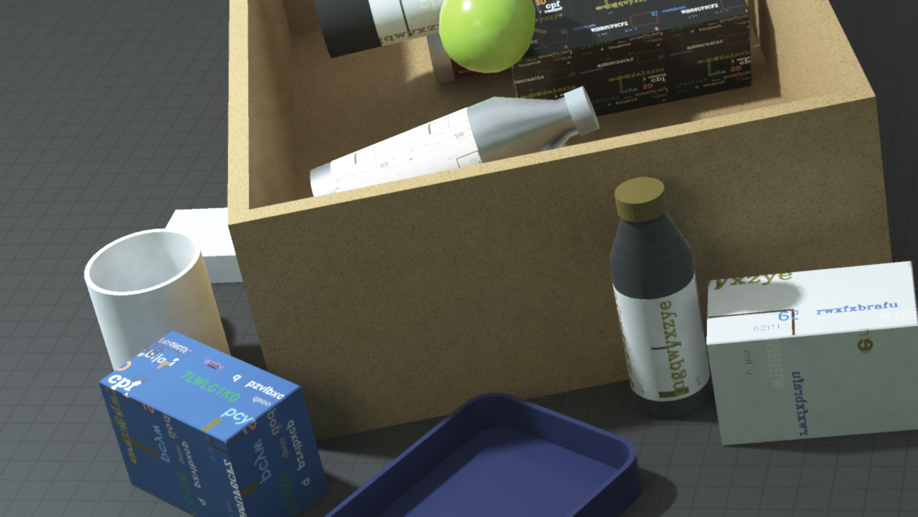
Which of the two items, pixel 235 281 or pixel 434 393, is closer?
pixel 434 393

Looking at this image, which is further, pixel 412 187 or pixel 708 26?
pixel 708 26

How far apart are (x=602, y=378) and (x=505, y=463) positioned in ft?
0.320

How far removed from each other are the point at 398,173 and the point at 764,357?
28.5 cm

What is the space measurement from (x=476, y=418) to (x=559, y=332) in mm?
76

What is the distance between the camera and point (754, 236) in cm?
147.3

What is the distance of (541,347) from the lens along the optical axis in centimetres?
150.4

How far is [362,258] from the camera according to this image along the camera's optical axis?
1459 mm

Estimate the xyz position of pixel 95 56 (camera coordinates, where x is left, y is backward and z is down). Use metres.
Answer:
(0.318, -2.069, -0.177)

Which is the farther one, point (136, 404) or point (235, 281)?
point (235, 281)

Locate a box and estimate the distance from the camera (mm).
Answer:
[214,432], 1411 mm

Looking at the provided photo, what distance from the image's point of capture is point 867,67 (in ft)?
5.922

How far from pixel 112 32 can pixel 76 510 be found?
2.284 ft

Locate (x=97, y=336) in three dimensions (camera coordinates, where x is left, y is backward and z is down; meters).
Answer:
(0.257, -1.682, 0.055)

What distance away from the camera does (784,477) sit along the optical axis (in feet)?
4.625

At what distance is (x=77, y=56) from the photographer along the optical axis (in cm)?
207.5

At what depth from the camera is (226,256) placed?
5.566 feet

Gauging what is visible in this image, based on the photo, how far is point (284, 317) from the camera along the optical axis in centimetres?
147.7
